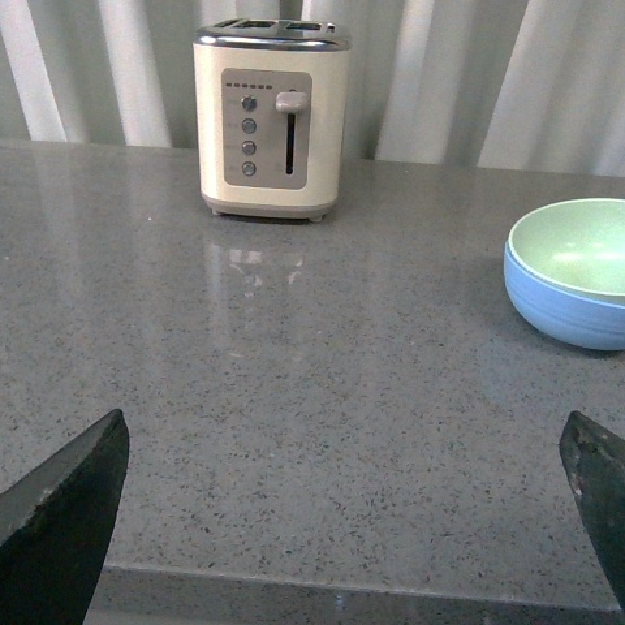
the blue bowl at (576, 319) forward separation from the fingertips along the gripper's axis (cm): 23
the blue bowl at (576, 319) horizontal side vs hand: right
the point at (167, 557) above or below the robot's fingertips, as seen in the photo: below
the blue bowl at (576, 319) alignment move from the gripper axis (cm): right by 19, then down by 11
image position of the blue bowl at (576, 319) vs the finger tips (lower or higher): higher
